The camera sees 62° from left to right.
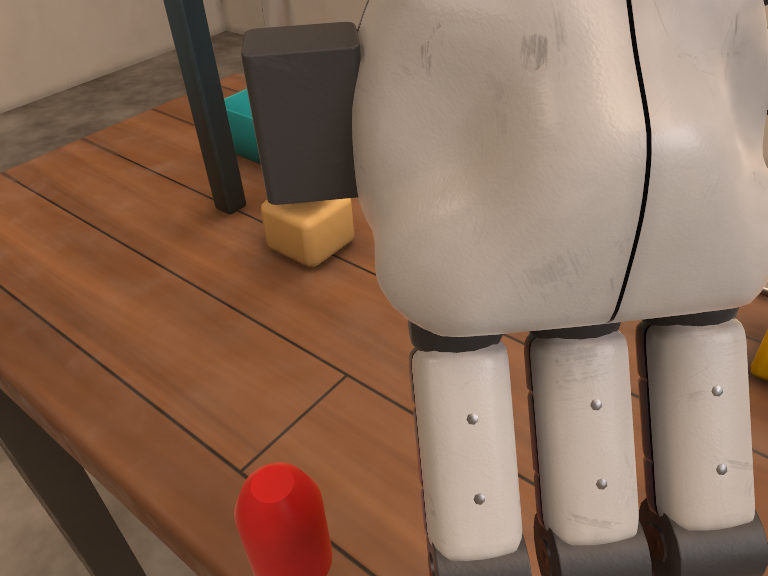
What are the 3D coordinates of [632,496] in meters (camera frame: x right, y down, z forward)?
(0.047, 0.039, 0.120)

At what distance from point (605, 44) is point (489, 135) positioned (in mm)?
20

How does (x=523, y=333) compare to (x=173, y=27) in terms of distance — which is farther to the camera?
(x=173, y=27)

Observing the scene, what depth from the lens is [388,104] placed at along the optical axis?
10.7 cm

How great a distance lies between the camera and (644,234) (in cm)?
9.4

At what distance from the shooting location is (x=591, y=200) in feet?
0.30

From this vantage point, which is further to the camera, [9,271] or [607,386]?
[9,271]

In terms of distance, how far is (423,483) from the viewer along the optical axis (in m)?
0.12

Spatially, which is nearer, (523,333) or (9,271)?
(523,333)

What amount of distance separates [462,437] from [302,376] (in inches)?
13.58

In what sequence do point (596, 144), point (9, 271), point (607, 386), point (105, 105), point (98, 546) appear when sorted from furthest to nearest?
point (105, 105), point (98, 546), point (9, 271), point (607, 386), point (596, 144)

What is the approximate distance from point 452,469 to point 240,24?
13.024ft

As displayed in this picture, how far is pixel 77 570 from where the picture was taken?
1238mm

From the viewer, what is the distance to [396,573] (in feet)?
1.11

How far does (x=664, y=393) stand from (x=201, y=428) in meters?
0.35

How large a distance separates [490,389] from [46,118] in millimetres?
3300

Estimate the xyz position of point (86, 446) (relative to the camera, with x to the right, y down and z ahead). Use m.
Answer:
(-0.194, 0.103, 0.415)

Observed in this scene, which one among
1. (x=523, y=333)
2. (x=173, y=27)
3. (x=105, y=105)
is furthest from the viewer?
(x=105, y=105)

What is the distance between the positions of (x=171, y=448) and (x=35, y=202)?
0.38 metres

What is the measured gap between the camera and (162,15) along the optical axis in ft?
11.25

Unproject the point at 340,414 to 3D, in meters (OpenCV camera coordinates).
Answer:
(-0.029, 0.084, 0.423)

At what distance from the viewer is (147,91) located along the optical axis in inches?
122.29

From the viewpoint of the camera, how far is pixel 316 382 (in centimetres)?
44.6
